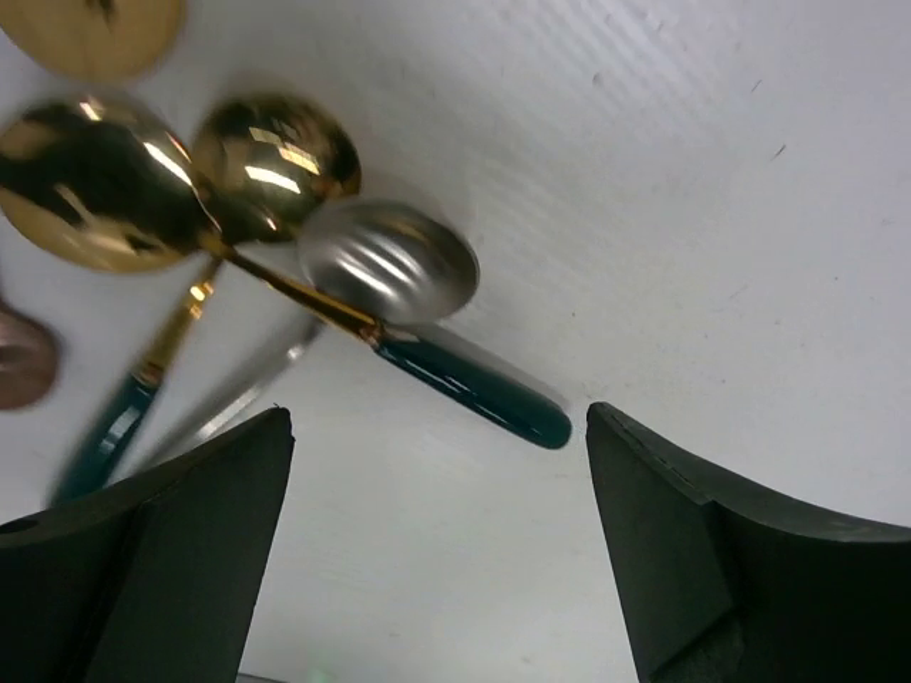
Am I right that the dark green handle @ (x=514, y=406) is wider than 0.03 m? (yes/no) no
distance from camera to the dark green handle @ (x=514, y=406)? 0.193 m
